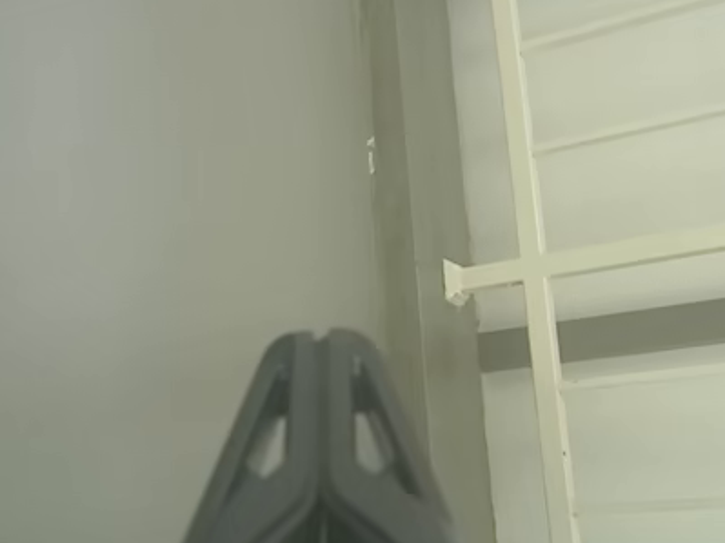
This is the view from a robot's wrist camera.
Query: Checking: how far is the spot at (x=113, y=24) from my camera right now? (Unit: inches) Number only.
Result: 33.1
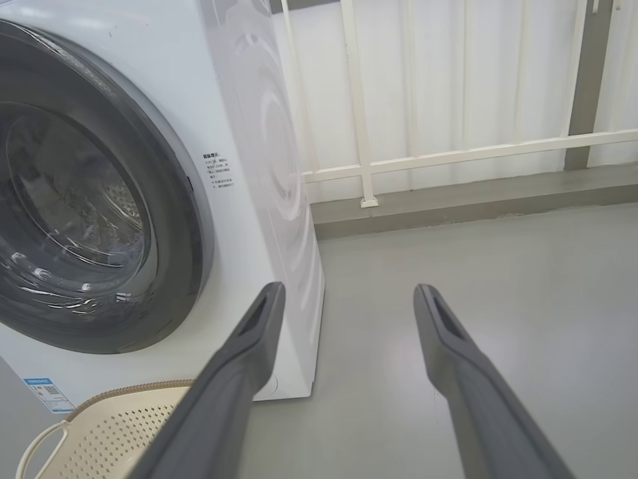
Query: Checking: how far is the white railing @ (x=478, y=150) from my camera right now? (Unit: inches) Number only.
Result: 43.9
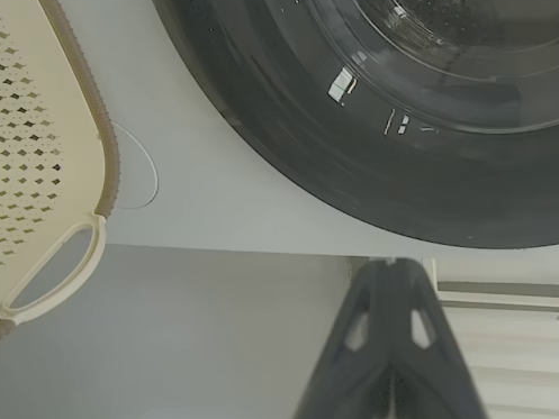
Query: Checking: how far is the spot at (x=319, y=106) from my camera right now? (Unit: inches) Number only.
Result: 15.8
